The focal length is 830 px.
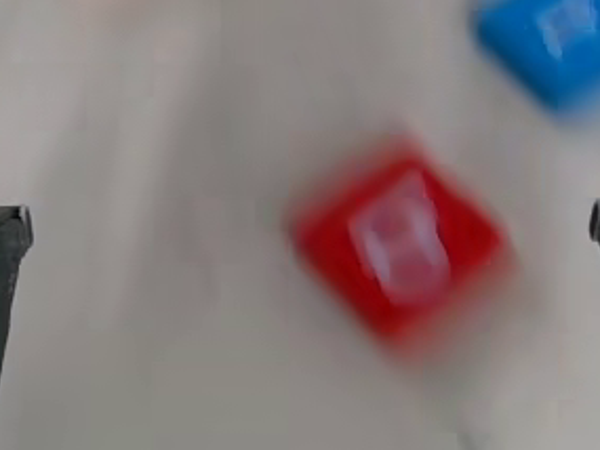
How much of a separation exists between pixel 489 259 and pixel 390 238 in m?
0.021

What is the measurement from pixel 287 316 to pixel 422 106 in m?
0.060

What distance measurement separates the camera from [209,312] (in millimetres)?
170

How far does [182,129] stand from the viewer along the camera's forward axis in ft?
0.630

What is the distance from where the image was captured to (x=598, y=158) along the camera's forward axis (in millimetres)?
184

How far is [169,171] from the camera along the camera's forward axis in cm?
18.7

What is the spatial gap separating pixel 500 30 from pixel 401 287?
0.071 meters

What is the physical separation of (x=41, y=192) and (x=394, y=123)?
8.2 centimetres

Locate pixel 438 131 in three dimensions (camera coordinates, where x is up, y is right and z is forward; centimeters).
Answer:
(2.1, 3.1, 18.8)

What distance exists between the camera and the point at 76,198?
7.26 inches

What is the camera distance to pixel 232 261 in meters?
0.176

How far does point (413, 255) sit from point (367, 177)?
2.1 cm

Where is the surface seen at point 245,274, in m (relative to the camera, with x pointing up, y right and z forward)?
(-0.010, -0.012, 0.174)

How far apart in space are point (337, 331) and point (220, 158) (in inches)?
1.91

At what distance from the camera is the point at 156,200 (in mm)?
183

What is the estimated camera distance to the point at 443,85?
7.65 inches

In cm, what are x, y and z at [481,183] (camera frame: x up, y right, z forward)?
(0.9, 3.9, 18.2)

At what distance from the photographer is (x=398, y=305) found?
0.169 m
